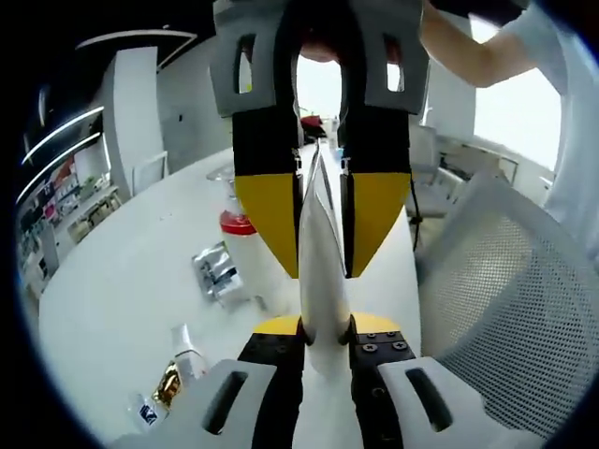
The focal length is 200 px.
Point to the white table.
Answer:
(122,281)

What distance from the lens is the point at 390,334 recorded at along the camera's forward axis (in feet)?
0.249

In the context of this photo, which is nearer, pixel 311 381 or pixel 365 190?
pixel 365 190

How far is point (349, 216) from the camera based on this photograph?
0.068 m

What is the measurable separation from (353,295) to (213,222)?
33.0 centimetres

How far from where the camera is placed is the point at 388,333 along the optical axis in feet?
0.253

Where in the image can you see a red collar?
(238, 224)

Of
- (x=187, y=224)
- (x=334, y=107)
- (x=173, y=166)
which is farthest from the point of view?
(x=173, y=166)

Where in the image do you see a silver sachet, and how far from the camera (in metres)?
(213, 271), 0.264 metres

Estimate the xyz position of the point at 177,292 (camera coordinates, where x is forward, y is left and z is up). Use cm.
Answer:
(23.0, 21.4, -9.3)

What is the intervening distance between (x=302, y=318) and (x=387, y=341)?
41 mm

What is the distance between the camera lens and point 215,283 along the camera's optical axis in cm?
24.4

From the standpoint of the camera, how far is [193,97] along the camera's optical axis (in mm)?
1869

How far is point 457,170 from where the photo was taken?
154.1 centimetres

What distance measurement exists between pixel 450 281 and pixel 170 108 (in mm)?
3511

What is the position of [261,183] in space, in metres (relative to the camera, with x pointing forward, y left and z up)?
(0.062, 0.019, 0.015)

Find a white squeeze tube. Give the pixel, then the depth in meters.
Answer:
(316, 271), 0.073 meters

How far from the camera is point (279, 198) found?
0.211 feet

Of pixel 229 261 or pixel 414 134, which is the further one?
pixel 414 134

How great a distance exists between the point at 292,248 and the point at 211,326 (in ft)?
0.658

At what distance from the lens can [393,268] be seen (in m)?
0.264
